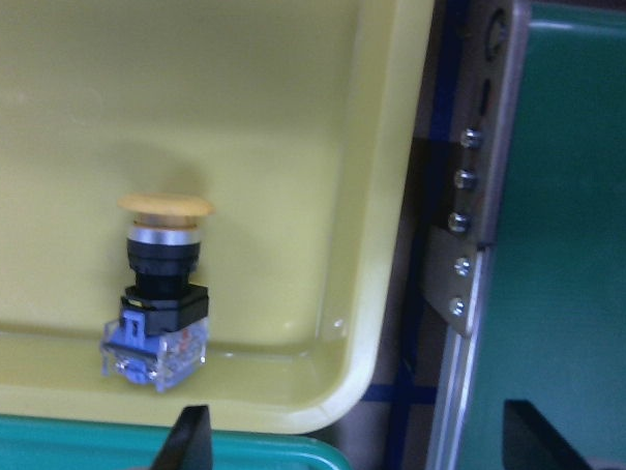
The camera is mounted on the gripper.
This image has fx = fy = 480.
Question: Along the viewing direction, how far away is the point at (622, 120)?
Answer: 6.2 inches

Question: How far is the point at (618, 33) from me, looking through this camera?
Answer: 6.0 inches

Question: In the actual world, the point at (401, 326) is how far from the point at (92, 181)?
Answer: 6.3 inches

